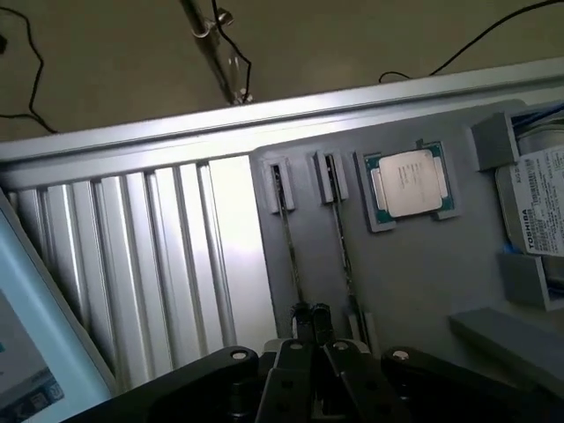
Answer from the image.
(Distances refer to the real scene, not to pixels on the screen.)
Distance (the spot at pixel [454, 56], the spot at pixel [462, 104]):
105.9 centimetres.
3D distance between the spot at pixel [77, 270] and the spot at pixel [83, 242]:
2.1 centimetres.
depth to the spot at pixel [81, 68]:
110.5 centimetres.
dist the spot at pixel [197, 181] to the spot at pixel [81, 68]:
112.7 centimetres.
